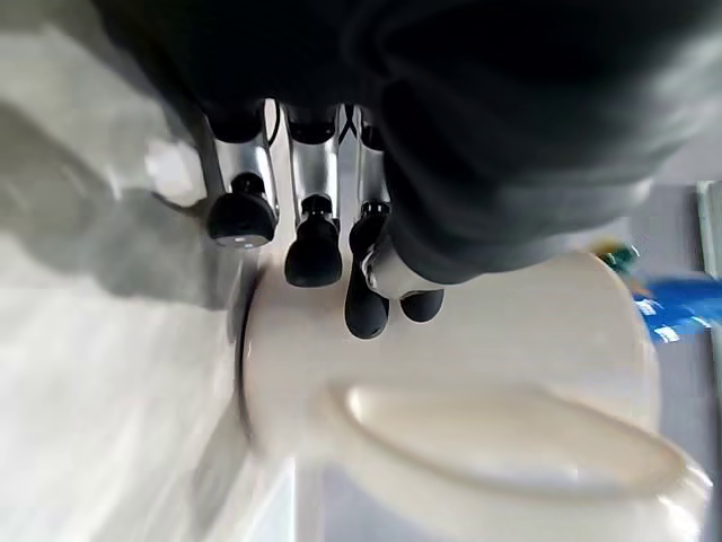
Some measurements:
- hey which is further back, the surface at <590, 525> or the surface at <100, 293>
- the surface at <590, 525>
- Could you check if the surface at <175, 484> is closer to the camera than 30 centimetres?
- yes
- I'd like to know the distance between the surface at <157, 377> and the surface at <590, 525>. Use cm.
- roughly 15.4 centimetres
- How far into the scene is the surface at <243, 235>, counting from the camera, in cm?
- roughly 11.9 centimetres
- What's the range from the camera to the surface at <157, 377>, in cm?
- roughly 9.9 centimetres
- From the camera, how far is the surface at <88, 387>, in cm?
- roughly 7.5 centimetres
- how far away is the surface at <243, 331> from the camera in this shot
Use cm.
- roughly 16.6 centimetres
